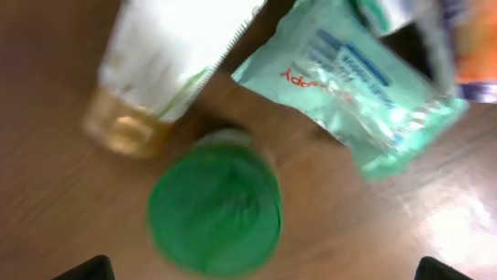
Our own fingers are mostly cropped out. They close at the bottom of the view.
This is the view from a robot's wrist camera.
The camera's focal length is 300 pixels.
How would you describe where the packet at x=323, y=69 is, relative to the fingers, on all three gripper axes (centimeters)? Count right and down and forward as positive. (3.4, -5.1, 9.9)
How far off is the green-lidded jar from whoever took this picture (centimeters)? 13.6
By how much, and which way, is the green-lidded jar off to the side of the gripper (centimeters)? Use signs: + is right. -2.1
